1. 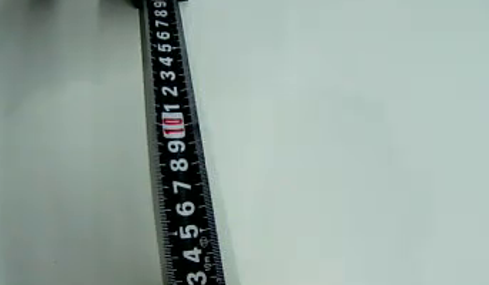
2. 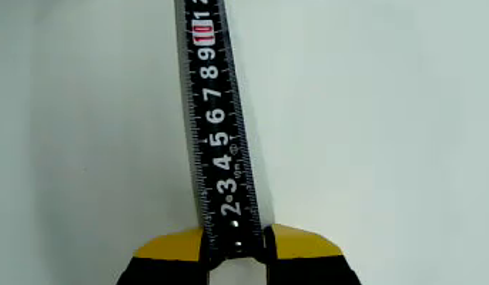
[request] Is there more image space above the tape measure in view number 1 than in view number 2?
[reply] yes
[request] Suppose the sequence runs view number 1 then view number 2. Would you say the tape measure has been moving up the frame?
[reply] yes
